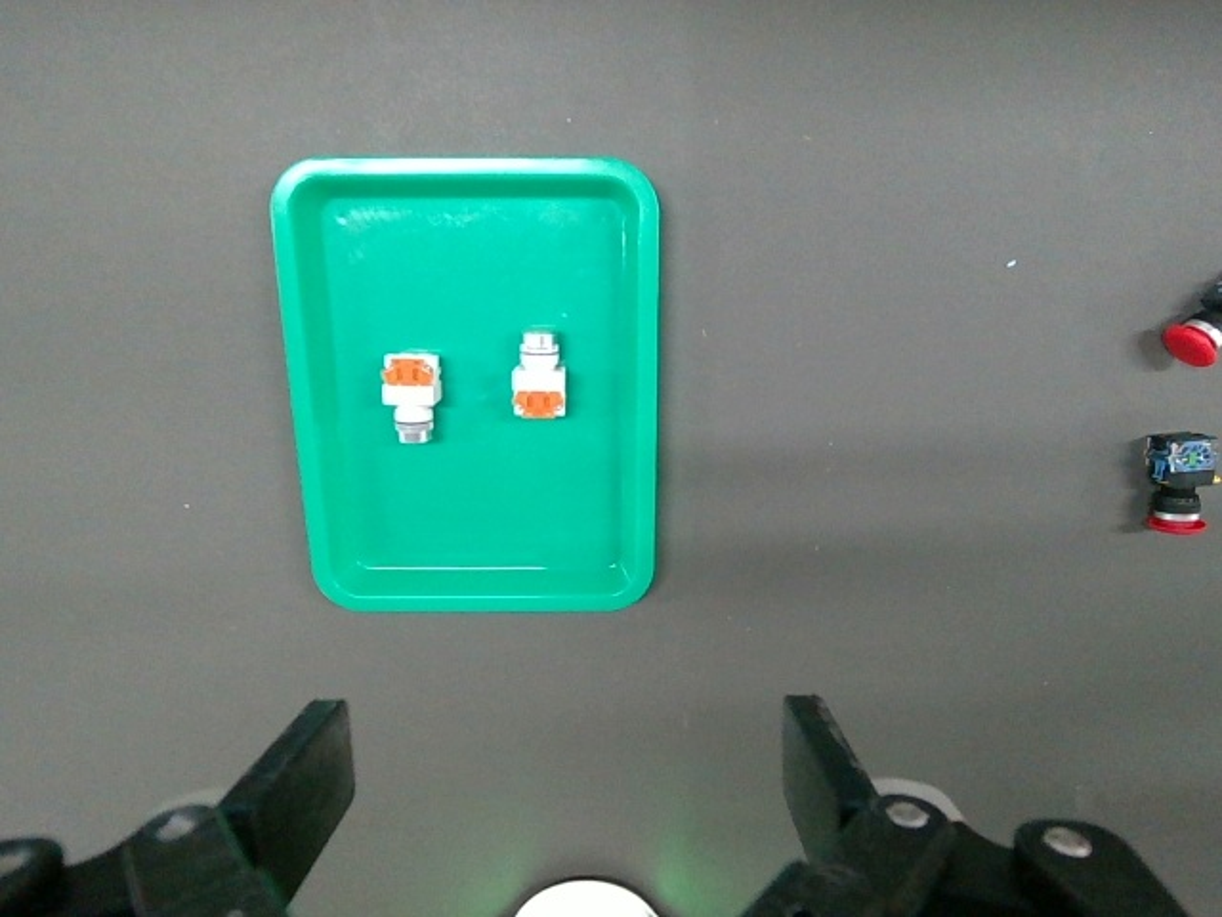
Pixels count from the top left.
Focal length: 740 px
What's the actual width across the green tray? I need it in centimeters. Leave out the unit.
26.1
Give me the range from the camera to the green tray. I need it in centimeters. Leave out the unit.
53.4
